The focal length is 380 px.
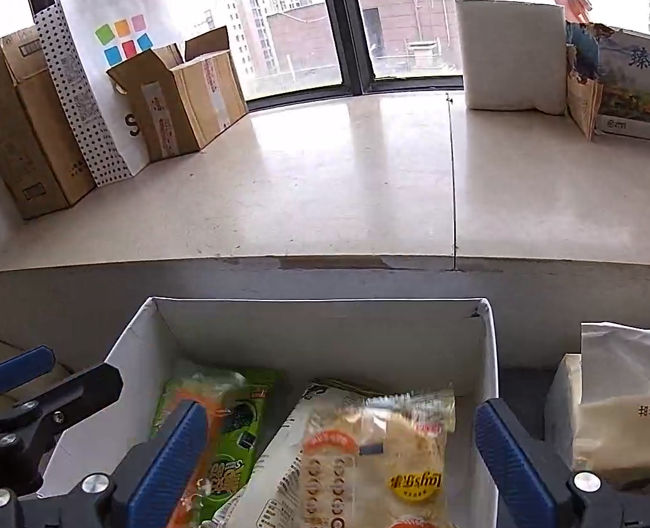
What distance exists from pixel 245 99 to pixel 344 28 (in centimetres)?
26.9

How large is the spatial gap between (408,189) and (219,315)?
211 millimetres

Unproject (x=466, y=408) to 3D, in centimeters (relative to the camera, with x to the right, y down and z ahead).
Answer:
(12.0, 12.0, 29.1)

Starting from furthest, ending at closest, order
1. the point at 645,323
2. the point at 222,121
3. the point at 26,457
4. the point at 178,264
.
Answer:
1. the point at 222,121
2. the point at 178,264
3. the point at 645,323
4. the point at 26,457

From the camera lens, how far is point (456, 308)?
245 mm

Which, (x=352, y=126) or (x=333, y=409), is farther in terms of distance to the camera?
(x=352, y=126)

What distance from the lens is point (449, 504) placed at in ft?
0.75

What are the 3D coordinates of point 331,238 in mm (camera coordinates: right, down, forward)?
(6, -21, 317)

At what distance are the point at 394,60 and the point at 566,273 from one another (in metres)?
0.63

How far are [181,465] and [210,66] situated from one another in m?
0.74

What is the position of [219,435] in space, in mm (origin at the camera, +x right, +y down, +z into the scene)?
(-90, 142, 289)

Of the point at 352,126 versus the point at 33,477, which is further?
the point at 352,126

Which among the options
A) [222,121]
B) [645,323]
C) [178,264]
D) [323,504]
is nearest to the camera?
[323,504]

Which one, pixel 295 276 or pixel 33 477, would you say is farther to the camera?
pixel 295 276

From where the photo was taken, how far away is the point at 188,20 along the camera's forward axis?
0.72 meters

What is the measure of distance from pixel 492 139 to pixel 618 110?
207 millimetres

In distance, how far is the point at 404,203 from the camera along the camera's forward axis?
1.112 ft

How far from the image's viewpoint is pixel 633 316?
0.24 meters

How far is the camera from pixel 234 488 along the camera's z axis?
25.0cm

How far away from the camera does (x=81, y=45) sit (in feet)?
1.59

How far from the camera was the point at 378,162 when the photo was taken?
0.42m

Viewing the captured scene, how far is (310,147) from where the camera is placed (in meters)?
0.51

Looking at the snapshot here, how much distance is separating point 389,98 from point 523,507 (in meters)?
0.69
